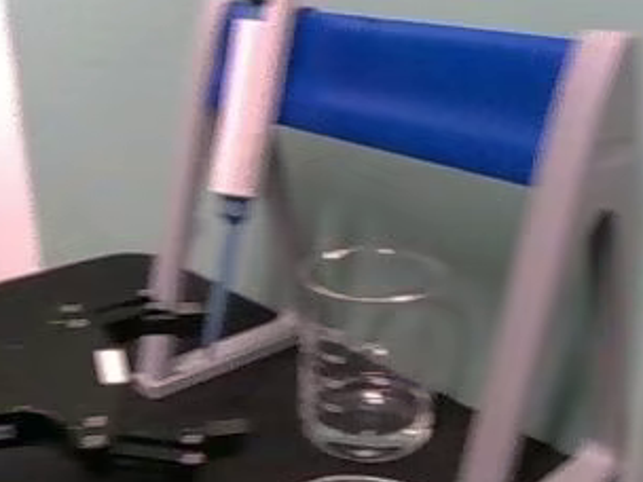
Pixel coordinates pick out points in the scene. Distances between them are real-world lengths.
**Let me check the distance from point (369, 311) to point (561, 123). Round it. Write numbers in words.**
Sixteen centimetres.

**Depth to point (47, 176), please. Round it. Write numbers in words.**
One hundred three centimetres.

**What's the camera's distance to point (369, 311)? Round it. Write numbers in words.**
Forty-eight centimetres.

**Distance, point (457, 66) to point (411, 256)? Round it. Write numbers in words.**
Fifteen centimetres.

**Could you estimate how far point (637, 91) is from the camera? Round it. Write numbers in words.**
Thirty-eight centimetres.

